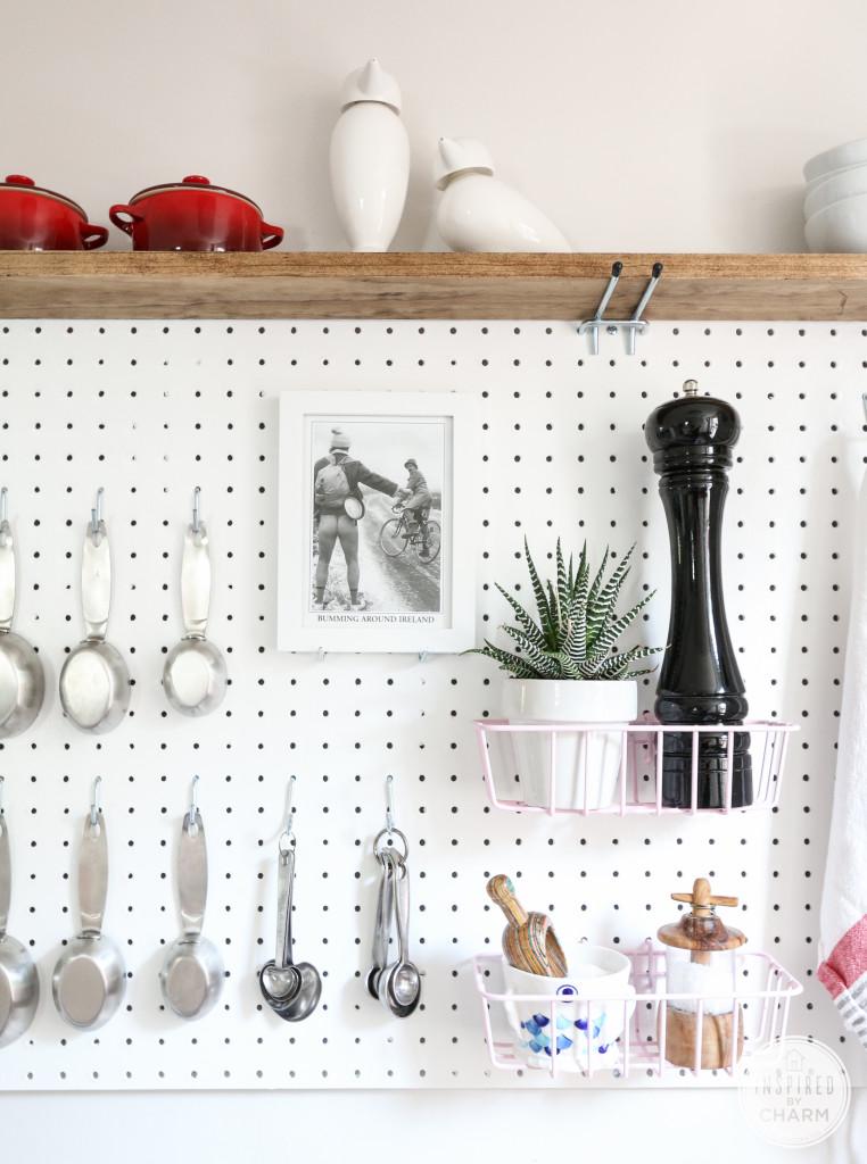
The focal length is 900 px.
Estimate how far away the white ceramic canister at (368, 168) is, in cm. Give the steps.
Opposite edges: (370, 60), (368, 252)
Actual size: about 19.0 cm
Size in pixels = sqrt((370 - 368)^2 + (252 - 60)^2) = 192 px
Distance = focal length * actual size / size in pixels = 900 * 19.0 / 192 = 89.1 cm
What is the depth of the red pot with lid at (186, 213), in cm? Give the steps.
Opposite edges: (114, 226), (280, 227)
Actual size: about 15.8 cm
Size in pixels = sqrt((280 - 114)^2 + (227 - 226)^2) = 166 px
Distance = focal length * actual size / size in pixels = 900 * 15.8 / 166 = 85.7 cm
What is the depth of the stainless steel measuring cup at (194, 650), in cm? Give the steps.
Opposite edges: (196, 488), (194, 715)
Actual size: about 23.5 cm
Size in pixels = sqrt((196 - 194)^2 + (715 - 488)^2) = 227 px
Distance = focal length * actual size / size in pixels = 900 * 23.5 / 227 = 93.2 cm
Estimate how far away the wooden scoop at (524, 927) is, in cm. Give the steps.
Opposite edges: (500, 874), (544, 977)
Actual size: about 10.4 cm
Size in pixels = sqrt((544 - 500)^2 + (977 - 874)^2) = 112 px
Distance = focal length * actual size / size in pixels = 900 * 10.4 / 112 = 83.6 cm
